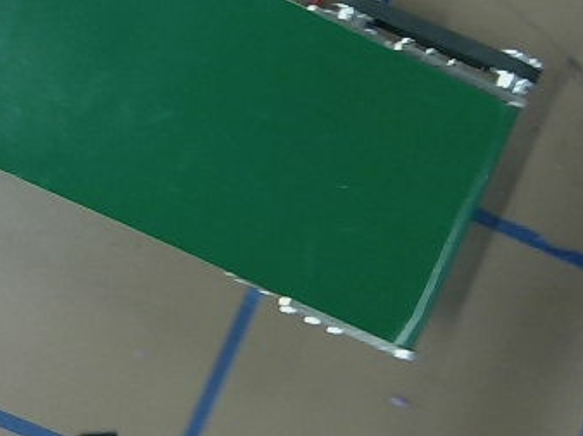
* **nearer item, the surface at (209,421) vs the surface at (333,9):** surface at (333,9)
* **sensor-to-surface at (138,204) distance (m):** 0.436
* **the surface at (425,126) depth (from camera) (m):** 0.437
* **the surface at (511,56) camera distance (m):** 0.428
